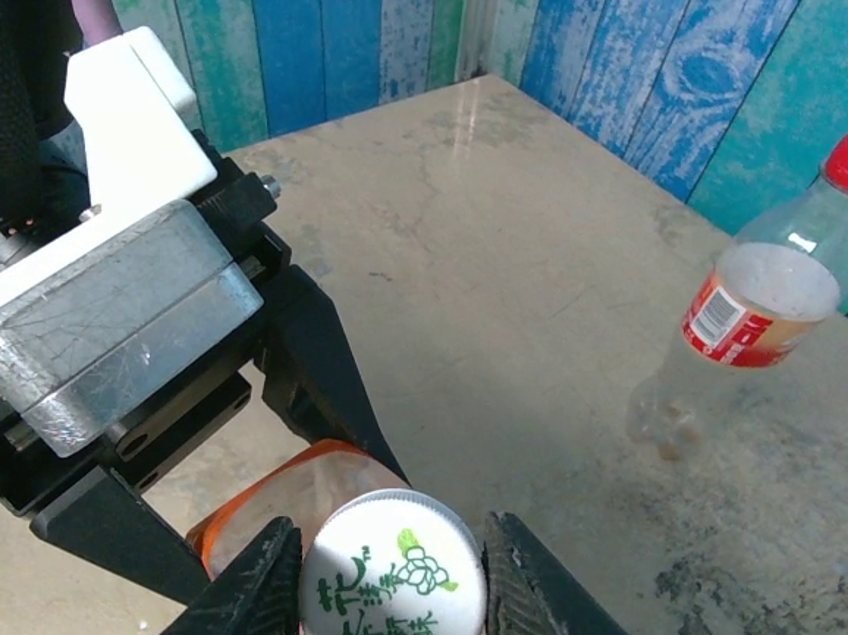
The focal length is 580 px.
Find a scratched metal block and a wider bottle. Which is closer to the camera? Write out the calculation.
Scratched metal block: pixel (77, 351), depth ≈ 8.4 cm
Wider bottle: pixel (784, 274), depth ≈ 28.4 cm
Depths: 8.4 < 28.4
Answer: scratched metal block
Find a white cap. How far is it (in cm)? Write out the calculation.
Pixel: (392, 582)
Endpoints: (300, 593), (486, 593)
Apparent span = 486 - 300 = 186 px
Real span ≈ 2.8 cm
Distance = focal length * real span / apparent span = 580 * 2.8 / 186 = 8.7 cm
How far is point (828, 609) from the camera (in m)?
0.356
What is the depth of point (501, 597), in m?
0.081
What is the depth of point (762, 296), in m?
0.292
